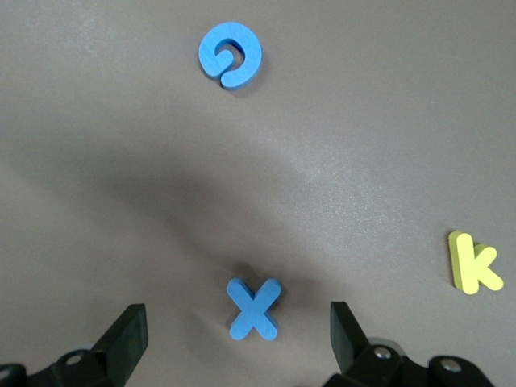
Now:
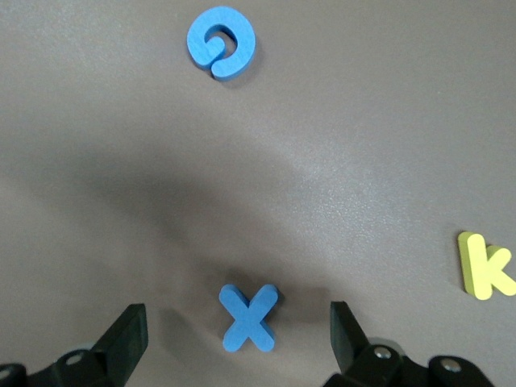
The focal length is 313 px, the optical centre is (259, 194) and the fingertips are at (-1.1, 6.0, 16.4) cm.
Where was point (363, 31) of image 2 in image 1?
[362, 44]
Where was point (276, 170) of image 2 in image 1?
[280, 173]
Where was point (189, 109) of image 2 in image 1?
[200, 116]
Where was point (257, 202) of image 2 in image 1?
[262, 203]
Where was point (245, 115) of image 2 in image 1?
[251, 122]
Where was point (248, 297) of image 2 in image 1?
[253, 290]
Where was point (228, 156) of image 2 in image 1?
[235, 160]
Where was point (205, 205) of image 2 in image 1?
[211, 204]
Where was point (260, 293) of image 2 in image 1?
[265, 287]
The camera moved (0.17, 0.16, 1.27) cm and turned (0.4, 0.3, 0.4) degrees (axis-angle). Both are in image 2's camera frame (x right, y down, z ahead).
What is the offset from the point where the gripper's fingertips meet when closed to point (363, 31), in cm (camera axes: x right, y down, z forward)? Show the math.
Same point in image 1: (362, 44)
Lens distortion: small
Corrected for the turn = (362, 44) rotated by (-0.4, -0.3, -0.4) degrees = (359, 46)
Shift in y = 46 - 31 = 15 px
Pixels from centre = 46 - 194 = -148 px
Depth = (focal length × move down - pixels from centre × move ahead) / shift = (313 × 0.16 - (-148) × 1.27) / 15 = (50.08 - (-187.96)) / 15 = 238.04 / 15 = 15.9 cm
Right of the camera = (x - centre x) × depth / focal length = (363 - 259) × 15.9 / 313 = 5.3 cm
Down from the camera = (y - centre y) × depth / focal length = (31 - 194) × 15.9 / 313 = -8.3 cm
Offset = (right, down, depth) - fingertips = (5.3, -8.3, 15.9) - (-1.1, 6.0, 16.4) = (6.4, -14.3, -0.5) cm
If I closed now, would that point be between the fingertips? no
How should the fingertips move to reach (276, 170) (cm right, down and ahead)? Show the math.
Same point in image 1: (280, 173)
Lens distortion: small
Corrected for the turn = (280, 173) rotated by (-0.4, -0.3, -0.4) degrees = (278, 175)
Shift in y = 175 - 170 = 5 px, too small to triangulate
Depth by eye ≈ 15.6 cm
Right of the camera = (x - centre x) × depth / focal length = (276 - 259) × 15.6 / 313 = 0.8 cm
Down from the camera = (y - centre y) × depth / focal length = (170 - 194) × 15.6 / 313 = -1.2 cm
Offset = (right, down, depth) - fingertips = (0.8, -1.2, 15.6) - (-1.1, 6.0, 16.4) = (1.9, -7.2, -0.8) cm
If I closed now, would that point be between the fingertips? no
